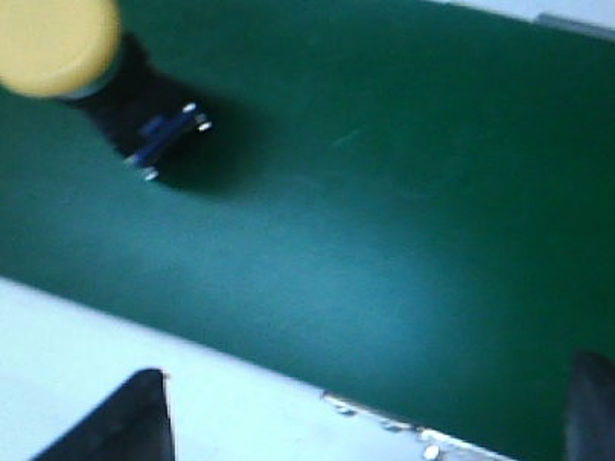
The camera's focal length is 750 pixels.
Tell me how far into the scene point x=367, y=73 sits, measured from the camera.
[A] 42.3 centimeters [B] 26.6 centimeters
B
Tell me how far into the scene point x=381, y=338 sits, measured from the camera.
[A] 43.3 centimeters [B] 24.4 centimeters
B
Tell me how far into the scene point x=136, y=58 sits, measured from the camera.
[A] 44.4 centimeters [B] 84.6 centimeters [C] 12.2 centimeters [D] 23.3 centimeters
D
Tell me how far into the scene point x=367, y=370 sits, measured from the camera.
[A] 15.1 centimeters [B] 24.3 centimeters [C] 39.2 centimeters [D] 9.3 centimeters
B
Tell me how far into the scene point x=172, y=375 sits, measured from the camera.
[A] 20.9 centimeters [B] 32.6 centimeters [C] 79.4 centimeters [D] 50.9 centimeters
B
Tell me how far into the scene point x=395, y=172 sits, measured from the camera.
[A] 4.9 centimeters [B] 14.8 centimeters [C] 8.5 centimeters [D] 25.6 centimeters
D
